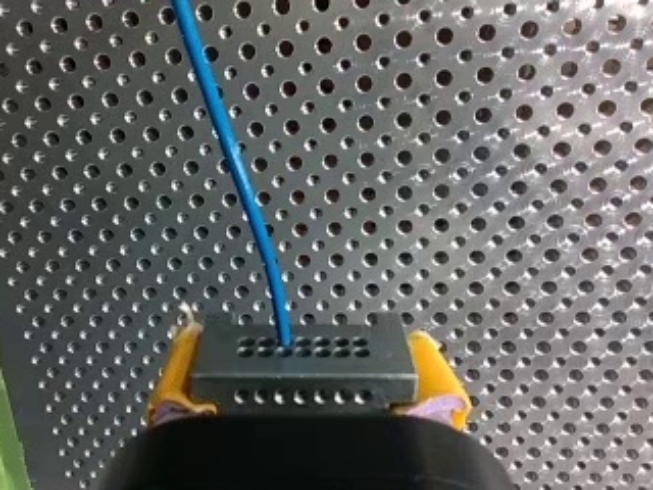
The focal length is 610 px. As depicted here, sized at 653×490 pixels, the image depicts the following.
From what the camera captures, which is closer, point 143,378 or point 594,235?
point 594,235

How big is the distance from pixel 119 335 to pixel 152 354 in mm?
25

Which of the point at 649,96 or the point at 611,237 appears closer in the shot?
the point at 649,96

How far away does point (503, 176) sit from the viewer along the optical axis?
13.29 inches

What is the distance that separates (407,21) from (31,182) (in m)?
0.233

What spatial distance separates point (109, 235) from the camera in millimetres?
373

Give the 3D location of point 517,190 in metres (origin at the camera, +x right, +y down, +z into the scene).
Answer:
(0.104, -0.029, 0.344)

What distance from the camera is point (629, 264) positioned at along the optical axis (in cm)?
35.1

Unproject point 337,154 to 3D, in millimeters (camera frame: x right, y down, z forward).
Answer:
(6, -50, 339)

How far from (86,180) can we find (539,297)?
0.895ft

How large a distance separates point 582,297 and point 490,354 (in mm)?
62

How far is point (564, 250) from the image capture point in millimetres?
351

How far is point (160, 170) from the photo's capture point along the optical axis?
355 millimetres

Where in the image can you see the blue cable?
[237,174]

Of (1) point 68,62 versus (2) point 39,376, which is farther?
(2) point 39,376

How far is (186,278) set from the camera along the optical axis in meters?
0.377

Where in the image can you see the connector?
(305,354)

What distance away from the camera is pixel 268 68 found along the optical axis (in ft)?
1.076

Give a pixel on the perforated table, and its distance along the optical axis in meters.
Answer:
(521, 154), 0.335 meters

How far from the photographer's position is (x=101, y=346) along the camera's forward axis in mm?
404
